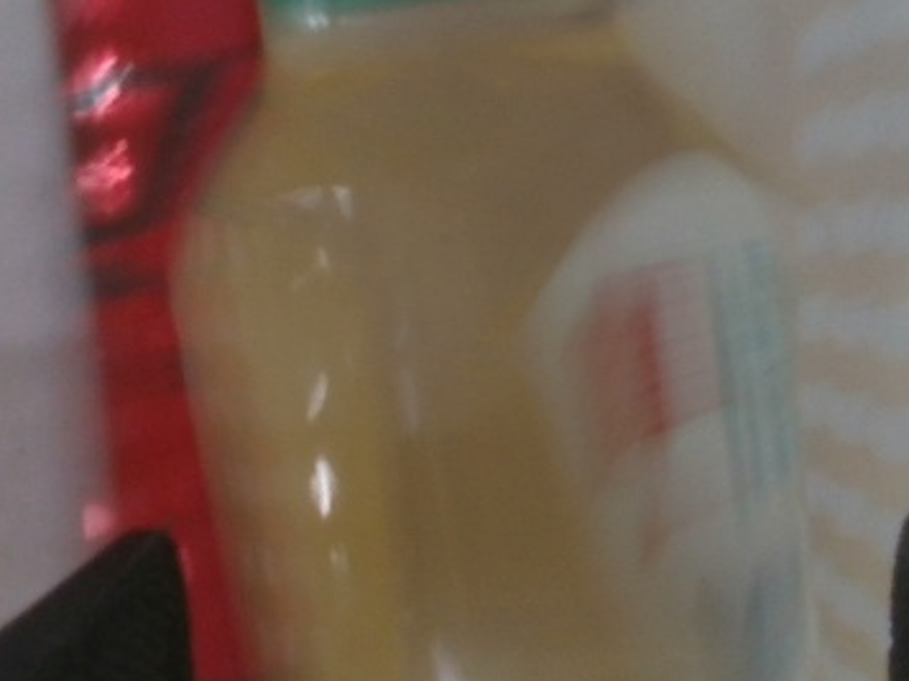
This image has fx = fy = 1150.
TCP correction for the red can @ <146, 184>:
Left by 7 centimeters, up by 2 centimeters.
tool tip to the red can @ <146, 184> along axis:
10 centimeters.
